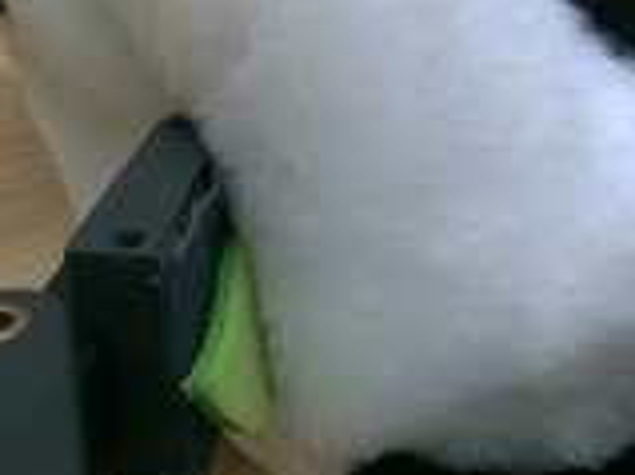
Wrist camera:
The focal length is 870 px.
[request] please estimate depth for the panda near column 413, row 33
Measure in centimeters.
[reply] 7.7 cm.
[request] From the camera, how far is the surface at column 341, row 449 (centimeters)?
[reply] 8.8 cm.
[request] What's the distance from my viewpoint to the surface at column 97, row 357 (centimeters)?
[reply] 7.5 cm.
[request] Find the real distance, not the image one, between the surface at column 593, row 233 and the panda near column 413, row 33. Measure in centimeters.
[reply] 2.5 cm.
